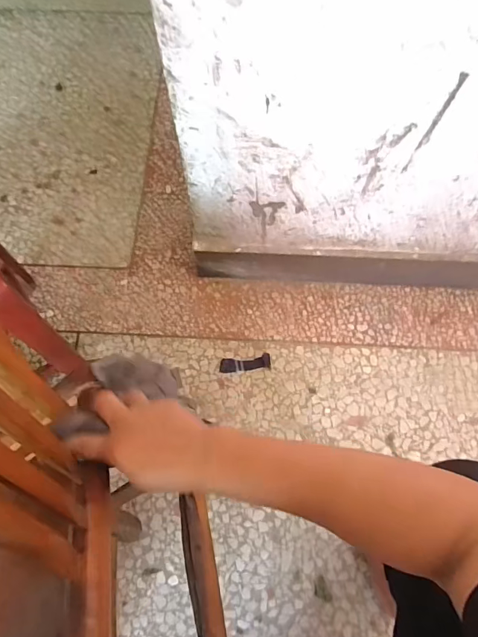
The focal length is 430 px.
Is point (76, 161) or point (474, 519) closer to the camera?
point (474, 519)

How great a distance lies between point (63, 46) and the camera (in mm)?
1308

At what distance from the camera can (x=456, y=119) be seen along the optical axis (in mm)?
597

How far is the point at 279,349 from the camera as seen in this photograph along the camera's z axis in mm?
893

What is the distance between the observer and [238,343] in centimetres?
89.9

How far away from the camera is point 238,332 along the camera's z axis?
0.910 metres

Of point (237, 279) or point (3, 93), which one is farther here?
point (3, 93)

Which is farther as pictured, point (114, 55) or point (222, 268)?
point (114, 55)

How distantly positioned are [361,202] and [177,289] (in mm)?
427

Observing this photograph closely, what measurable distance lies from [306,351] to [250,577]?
0.444 m

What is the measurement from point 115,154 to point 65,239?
26.9 cm

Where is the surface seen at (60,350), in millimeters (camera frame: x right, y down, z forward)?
(-294, 56, 705)

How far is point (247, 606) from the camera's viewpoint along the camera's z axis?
2.223 ft

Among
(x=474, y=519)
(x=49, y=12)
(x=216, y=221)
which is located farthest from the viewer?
(x=49, y=12)

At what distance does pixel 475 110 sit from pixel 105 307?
29.12 inches

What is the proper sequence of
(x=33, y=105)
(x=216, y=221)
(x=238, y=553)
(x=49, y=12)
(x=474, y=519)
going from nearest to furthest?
(x=474, y=519) < (x=238, y=553) < (x=216, y=221) < (x=33, y=105) < (x=49, y=12)

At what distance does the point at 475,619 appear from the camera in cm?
23.9

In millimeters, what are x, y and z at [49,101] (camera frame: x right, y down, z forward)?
(-505, -569, 1215)

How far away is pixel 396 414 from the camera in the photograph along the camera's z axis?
82.6 centimetres

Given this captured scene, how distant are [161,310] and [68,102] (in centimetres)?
68.3

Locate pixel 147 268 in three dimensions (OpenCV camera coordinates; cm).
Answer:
(-20.6, -10.9, 98.7)

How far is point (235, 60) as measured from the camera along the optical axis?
1.803 feet

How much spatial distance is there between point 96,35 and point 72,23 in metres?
0.095
